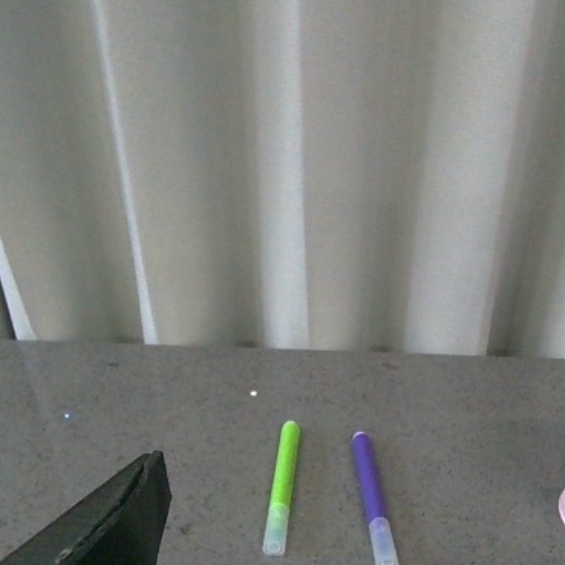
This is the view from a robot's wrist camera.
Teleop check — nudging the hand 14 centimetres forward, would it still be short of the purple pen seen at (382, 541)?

yes

